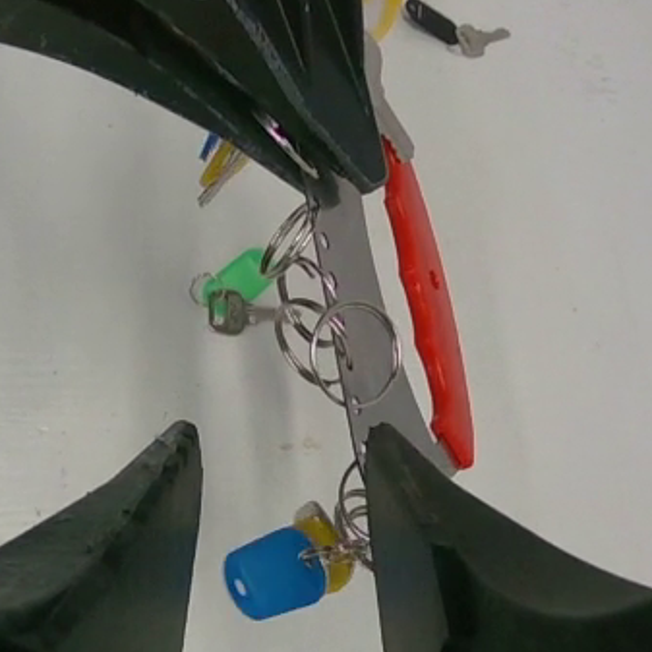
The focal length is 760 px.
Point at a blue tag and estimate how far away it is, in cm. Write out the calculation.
Location: (273, 581)
Opposite edges: (232, 598), (308, 559)
Apparent size = sqrt((308 - 232)**2 + (598 - 559)**2) = 85 px
Physical size ~ 2.3 cm
Depth = focal length * physical size / apparent size = 760 * 2.3 / 85 = 20.6 cm
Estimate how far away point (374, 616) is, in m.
0.37
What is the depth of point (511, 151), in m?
0.51
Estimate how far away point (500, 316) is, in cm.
46.1
